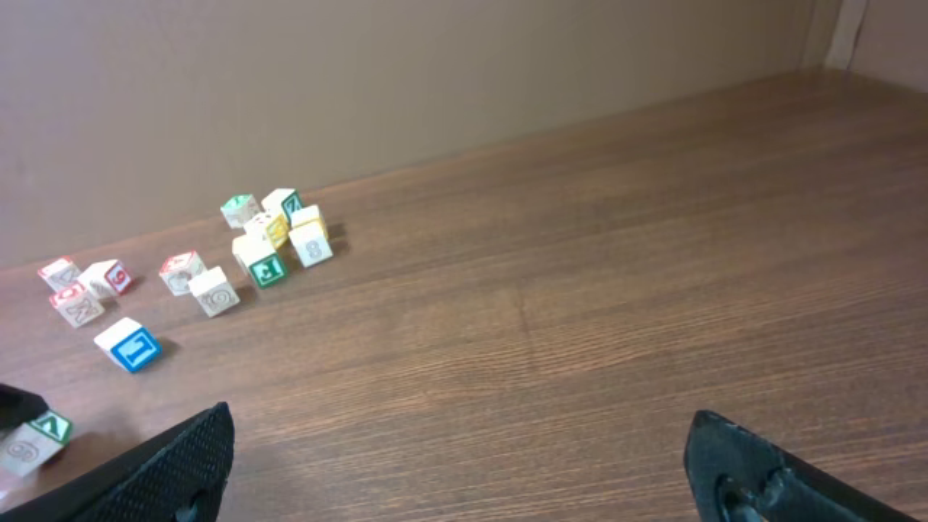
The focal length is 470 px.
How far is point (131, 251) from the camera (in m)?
0.586
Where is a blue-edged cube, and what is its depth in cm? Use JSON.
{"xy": [126, 342], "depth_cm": 38.2}
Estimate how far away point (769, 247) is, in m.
0.352
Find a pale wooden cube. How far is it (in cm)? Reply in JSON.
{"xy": [210, 289], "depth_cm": 42.0}
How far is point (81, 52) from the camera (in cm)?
49.7
